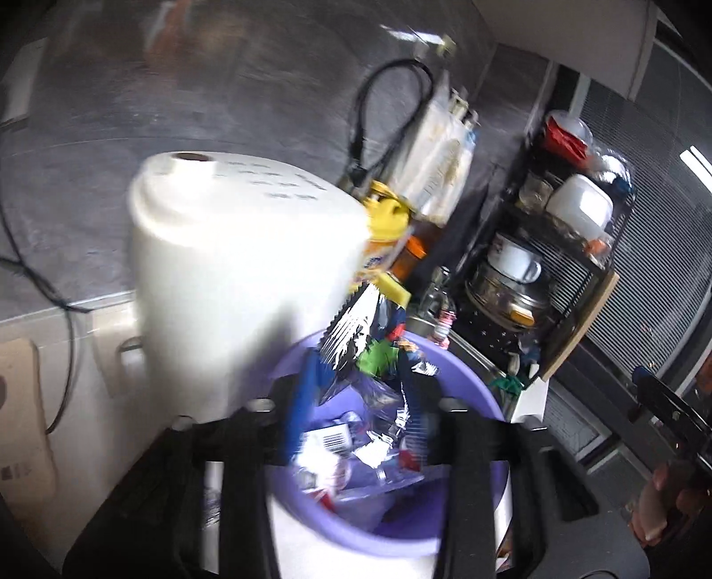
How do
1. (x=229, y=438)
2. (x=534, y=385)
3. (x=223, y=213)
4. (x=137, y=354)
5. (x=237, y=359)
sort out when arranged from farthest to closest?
(x=534, y=385) > (x=137, y=354) > (x=237, y=359) > (x=223, y=213) > (x=229, y=438)

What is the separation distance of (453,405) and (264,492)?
0.060 metres

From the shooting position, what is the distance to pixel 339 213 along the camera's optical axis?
0.206 metres

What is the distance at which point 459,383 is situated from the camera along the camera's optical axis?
23.7cm

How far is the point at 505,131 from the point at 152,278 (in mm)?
766

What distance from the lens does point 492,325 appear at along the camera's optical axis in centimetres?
58.7

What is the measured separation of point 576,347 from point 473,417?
2.791ft

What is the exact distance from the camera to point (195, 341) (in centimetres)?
16.0

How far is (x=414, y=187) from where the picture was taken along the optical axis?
1.665 ft

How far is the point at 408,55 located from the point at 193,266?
1.671 feet

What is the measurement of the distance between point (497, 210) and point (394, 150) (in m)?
0.317

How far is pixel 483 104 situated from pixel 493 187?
0.245 meters

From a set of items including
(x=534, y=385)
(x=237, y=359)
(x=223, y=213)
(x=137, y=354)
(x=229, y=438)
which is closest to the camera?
(x=229, y=438)

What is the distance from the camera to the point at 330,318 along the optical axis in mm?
243

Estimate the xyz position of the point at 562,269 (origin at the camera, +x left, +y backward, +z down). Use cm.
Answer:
(-61.3, -64.2, -5.1)

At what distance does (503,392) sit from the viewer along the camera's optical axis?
1.659 ft

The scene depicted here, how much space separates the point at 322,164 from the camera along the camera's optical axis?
422 millimetres

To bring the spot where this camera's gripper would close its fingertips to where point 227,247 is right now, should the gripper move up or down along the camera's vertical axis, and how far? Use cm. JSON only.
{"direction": "up", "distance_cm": 5.6}

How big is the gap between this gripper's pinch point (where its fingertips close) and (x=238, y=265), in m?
0.080

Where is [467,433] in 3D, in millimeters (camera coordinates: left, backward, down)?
(-31, -63, 40)

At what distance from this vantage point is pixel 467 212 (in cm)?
64.0

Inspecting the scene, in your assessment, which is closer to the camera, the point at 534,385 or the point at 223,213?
the point at 223,213

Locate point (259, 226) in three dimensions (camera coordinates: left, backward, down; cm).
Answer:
(5.4, -14.5, -3.4)

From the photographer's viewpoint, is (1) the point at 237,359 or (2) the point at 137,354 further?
(2) the point at 137,354

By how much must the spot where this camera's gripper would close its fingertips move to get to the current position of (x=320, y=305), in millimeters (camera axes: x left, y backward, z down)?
(28, -85, -20)

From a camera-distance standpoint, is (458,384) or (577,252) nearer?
(458,384)

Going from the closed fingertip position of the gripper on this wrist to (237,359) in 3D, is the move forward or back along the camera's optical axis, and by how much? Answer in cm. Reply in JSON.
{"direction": "forward", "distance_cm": 5.2}
